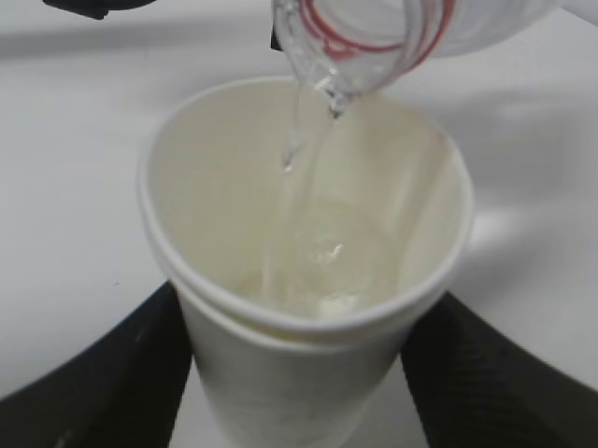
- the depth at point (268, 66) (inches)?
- 15.5 in.
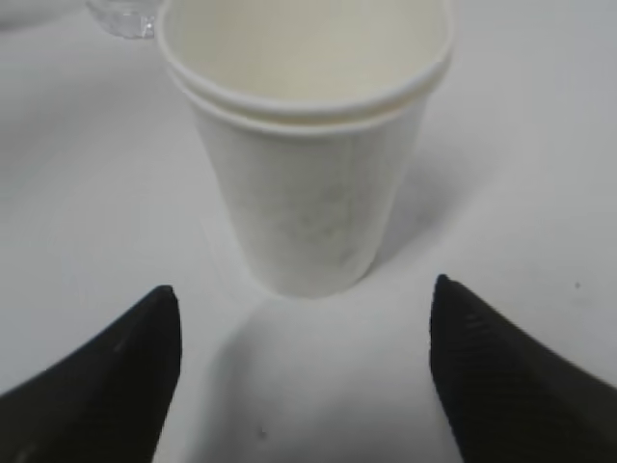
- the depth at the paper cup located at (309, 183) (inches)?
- 4.7 in.
